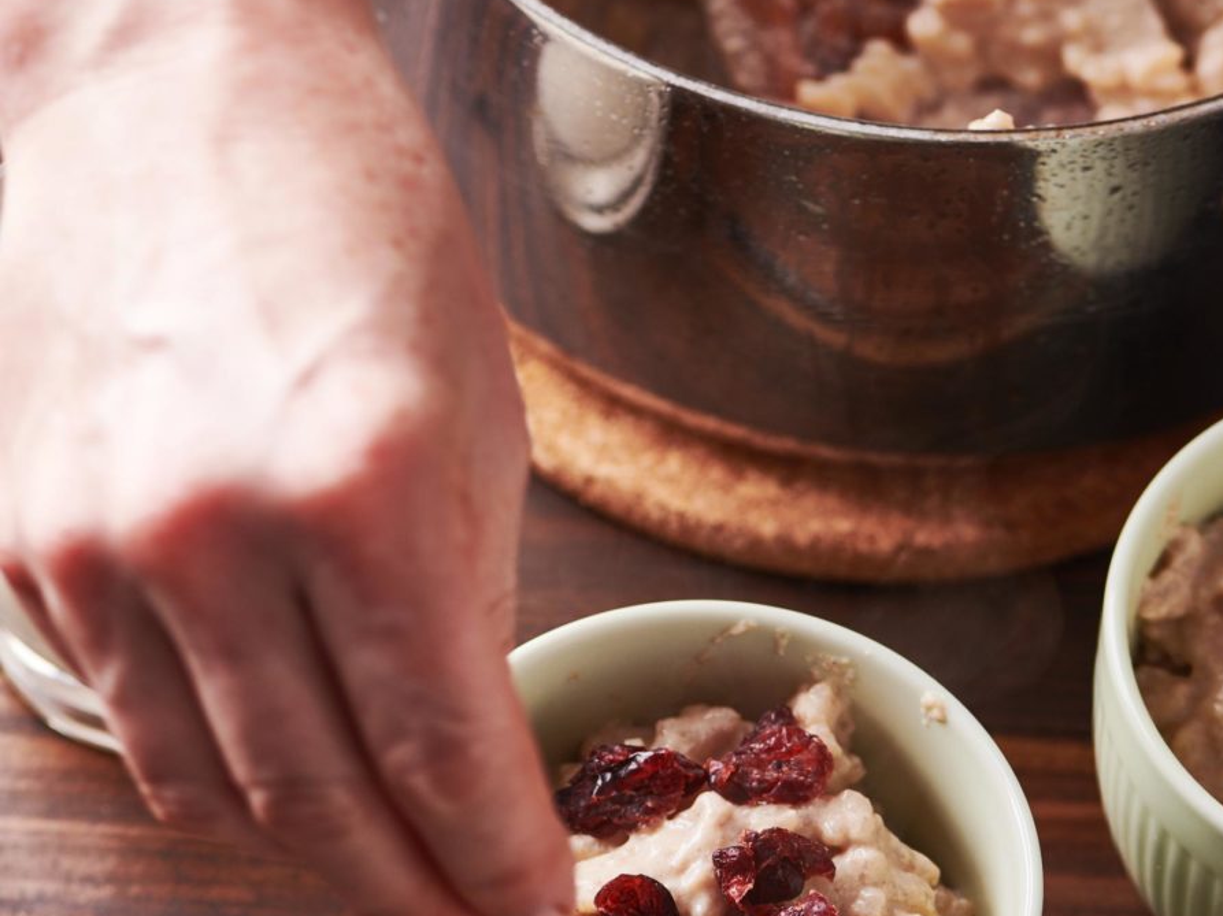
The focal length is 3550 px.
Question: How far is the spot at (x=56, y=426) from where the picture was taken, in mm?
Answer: Approx. 427mm

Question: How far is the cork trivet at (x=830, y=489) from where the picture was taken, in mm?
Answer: Approx. 629mm

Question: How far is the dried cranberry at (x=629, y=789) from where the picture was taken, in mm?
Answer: Approx. 538mm

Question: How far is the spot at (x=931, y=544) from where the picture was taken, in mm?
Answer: Approx. 626mm

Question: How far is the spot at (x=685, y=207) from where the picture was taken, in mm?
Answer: Approx. 561mm

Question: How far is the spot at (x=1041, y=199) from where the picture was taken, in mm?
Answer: Approx. 551mm

